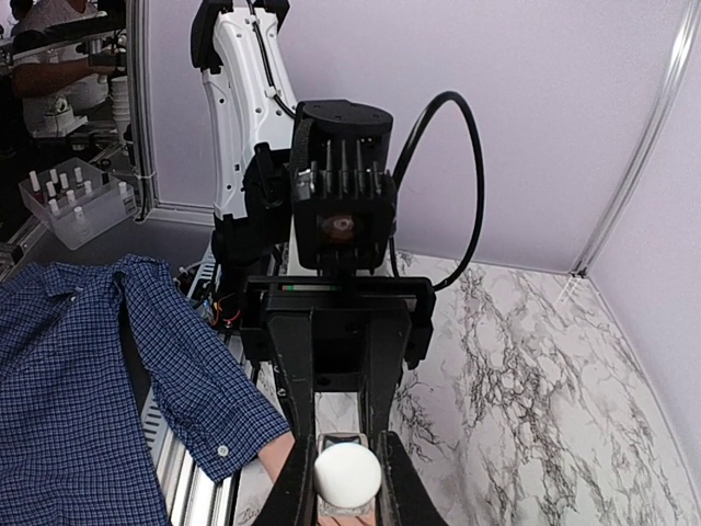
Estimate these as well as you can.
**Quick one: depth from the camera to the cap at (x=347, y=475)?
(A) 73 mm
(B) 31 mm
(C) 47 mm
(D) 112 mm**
(A)

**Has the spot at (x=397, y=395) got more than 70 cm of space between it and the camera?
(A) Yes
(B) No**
(B)

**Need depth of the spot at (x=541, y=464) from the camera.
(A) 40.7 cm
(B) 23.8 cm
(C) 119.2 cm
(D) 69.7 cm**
(A)

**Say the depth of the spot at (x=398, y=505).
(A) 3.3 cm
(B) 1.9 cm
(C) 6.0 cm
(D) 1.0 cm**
(C)

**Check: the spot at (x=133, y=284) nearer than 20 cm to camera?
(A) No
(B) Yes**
(A)

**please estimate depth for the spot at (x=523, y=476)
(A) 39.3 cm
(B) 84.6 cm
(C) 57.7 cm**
(A)

